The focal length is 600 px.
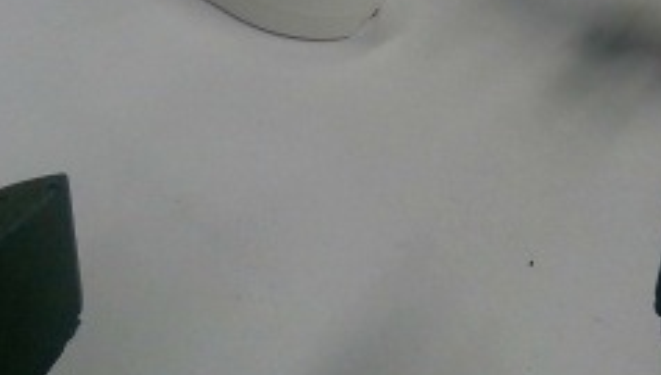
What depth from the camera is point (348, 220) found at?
0.213 metres

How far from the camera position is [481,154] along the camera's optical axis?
0.260 metres

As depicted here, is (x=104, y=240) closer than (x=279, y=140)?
Yes

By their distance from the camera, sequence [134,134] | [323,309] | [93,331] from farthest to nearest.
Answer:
[134,134], [323,309], [93,331]

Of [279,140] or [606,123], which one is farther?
[606,123]

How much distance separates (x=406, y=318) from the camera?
0.634 ft

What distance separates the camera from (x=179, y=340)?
0.167 m

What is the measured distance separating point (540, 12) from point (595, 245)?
0.606ft

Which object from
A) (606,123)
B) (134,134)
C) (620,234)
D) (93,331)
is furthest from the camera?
(606,123)

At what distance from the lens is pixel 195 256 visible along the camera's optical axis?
18.6cm

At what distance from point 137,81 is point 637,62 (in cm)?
29.0

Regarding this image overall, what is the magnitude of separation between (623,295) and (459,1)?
196mm

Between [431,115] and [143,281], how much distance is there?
14.9cm

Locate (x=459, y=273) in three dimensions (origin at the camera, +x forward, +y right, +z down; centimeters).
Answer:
(21.2, 4.4, 3.0)

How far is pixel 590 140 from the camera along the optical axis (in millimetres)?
289

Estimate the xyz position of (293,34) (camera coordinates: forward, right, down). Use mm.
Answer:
(272, -17, -70)

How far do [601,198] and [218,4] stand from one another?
0.191m

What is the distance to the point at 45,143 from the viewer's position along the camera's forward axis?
0.198m

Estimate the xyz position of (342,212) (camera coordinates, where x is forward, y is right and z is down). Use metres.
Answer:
(0.215, 0.004, 0.009)

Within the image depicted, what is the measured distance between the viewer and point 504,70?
1.018ft

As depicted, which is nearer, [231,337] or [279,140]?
[231,337]

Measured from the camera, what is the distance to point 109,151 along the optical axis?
20.4cm
